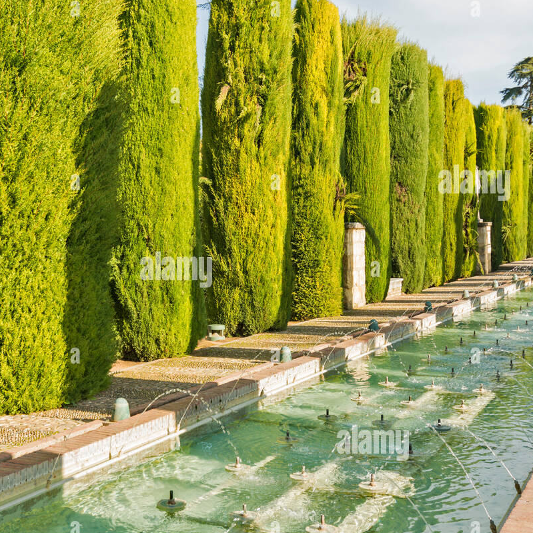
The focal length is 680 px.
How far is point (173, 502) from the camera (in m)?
5.434
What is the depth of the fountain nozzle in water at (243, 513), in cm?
519.5
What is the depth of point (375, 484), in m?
5.805
